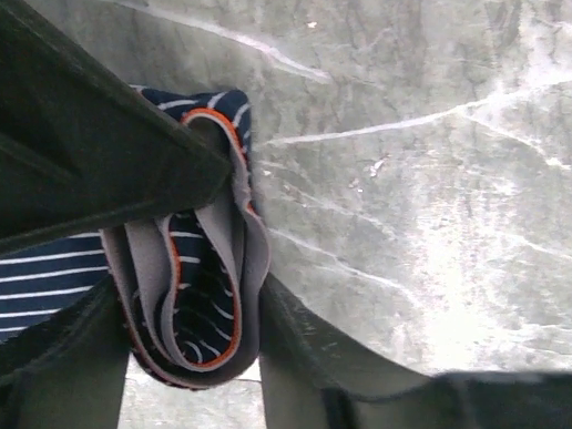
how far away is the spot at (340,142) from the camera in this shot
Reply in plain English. It's roughly 149 mm from the lens.
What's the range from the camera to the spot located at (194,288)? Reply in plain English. 141 mm.
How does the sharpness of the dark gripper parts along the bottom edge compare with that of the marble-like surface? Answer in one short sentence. The gripper parts along the bottom edge look blurrier than the marble-like surface.
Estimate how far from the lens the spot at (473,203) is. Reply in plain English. The camera is 153 mm from the spot at (473,203).
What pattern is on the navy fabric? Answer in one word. Striped
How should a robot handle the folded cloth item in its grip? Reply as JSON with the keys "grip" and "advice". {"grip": "gentle but secure", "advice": "Hold the folded layers together and move slowly so the cloth does not unfold or slip."}
